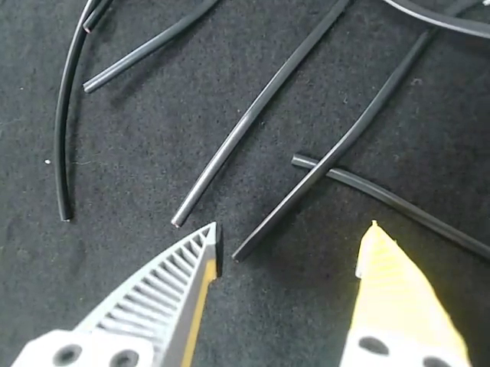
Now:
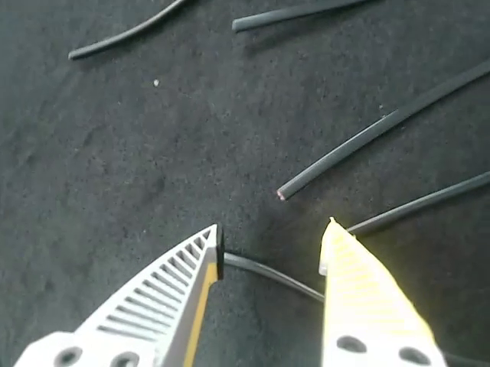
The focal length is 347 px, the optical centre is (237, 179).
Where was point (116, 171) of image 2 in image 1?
[41, 254]
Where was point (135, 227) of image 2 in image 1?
[73, 298]
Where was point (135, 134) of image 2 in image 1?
[46, 214]
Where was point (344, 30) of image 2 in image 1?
[186, 56]
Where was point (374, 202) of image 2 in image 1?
[261, 197]
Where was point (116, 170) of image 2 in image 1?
[41, 253]
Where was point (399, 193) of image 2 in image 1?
[279, 182]
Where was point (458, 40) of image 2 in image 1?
[281, 28]
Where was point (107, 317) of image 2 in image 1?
on the gripper
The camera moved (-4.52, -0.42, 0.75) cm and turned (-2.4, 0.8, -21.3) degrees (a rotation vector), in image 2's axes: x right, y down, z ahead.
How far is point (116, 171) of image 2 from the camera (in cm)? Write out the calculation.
Match in image 1: (41, 254)
Lens distortion: small
Without the rotation = (41, 254) rotated by (2.4, -0.8, 21.3) degrees = (24, 163)
Parallax in x = 24 - 116 = -92 px
Pixels from centre = 24 - 237 = -213 px
Depth = (focal length * move right - pixels from centre * move ahead) / parallax = (347 * (-4.52) - (-213) * 0.75) / (-92) = (-1568.44 - (-159.75)) / (-92) = -1408.69 / (-92) = 15.3 cm
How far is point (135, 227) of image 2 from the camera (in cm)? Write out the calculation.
Match in image 1: (73, 298)
Lens distortion: small
Without the rotation = (73, 298) rotated by (2.4, -0.8, 21.3) degrees = (39, 215)
Parallax in x = 39 - 135 = -96 px
Pixels from centre = 39 - 237 = -198 px
Depth = (focal length * move right - pixels from centre * move ahead) / parallax = (347 * (-4.52) - (-198) * 0.75) / (-96) = (-1568.44 - (-148.5)) / (-96) = -1419.94 / (-96) = 14.8 cm
